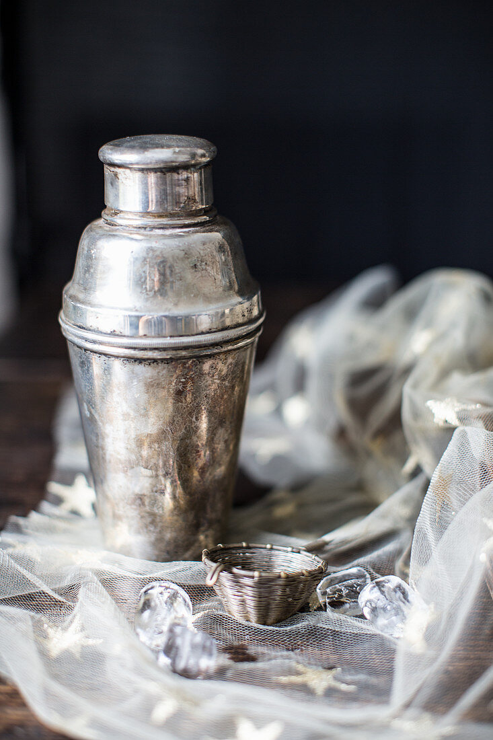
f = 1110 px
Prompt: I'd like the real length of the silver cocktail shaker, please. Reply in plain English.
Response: close to 20.9 centimetres

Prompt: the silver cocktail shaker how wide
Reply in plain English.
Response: Roughly 9.2 centimetres.

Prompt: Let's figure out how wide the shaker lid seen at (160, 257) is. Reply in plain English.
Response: That'd be about 10.4 centimetres.

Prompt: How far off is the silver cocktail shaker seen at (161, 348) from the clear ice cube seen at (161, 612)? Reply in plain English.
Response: About 12.4 centimetres, straight-line.

